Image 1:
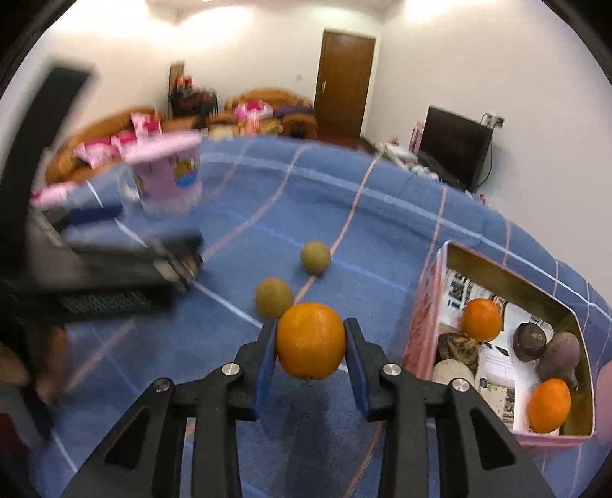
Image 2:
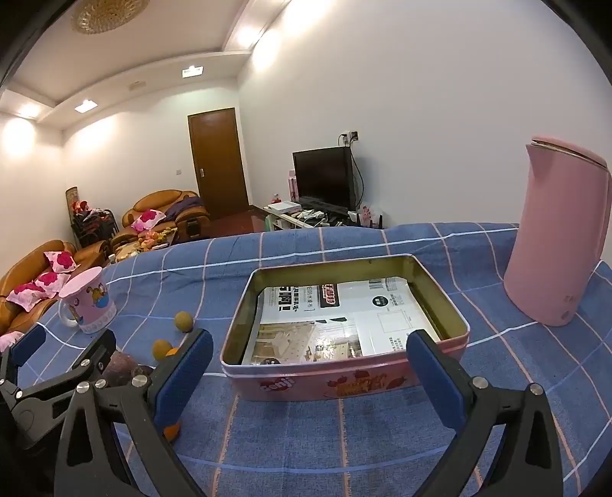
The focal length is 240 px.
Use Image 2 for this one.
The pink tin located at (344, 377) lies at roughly 0.153 metres from the camera.
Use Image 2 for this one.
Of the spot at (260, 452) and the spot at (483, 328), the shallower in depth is the spot at (260, 452).
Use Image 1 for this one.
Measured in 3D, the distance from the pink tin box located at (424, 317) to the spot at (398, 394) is 0.089 metres.
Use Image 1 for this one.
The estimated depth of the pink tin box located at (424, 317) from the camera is 0.136 metres.
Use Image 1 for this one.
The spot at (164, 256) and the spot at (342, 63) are 4.343 metres apart.
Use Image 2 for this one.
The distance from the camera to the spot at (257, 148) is 3.253 metres.
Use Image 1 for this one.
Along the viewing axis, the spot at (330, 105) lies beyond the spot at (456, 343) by 3.241 metres.
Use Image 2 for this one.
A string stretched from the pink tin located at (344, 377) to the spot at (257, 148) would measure 3.697 metres.
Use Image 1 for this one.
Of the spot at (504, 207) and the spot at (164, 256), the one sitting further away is the spot at (504, 207).
